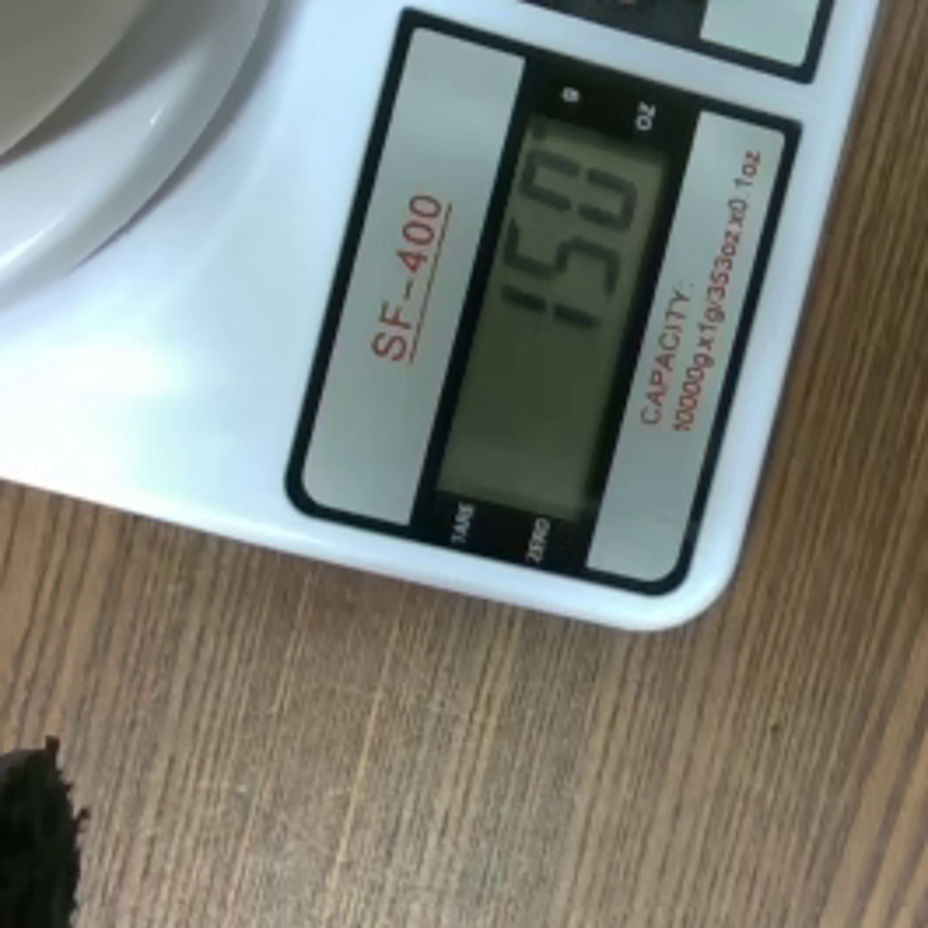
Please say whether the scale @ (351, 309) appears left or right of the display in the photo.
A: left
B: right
A
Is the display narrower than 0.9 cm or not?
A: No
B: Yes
A
